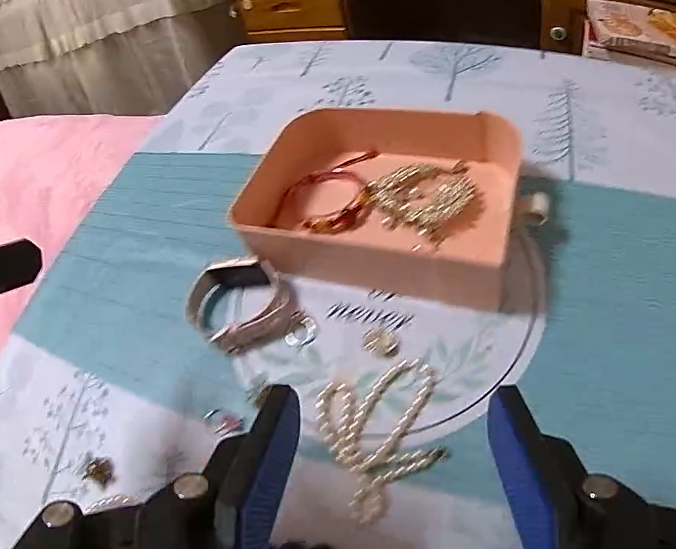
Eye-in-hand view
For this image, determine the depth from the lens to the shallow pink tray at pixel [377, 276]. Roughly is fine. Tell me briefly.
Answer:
28 centimeters, roughly.
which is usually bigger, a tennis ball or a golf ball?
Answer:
a tennis ball
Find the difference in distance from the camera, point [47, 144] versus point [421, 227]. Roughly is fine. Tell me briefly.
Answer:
It's 54 centimeters deeper.
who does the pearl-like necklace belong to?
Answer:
i can't tell who owns it from a photo.
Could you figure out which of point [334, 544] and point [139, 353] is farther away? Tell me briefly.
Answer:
Farther: point [139, 353]
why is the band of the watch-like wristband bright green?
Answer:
it isn't green, the band is a pinkish beige.
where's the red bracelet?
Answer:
in the peach-coloured box
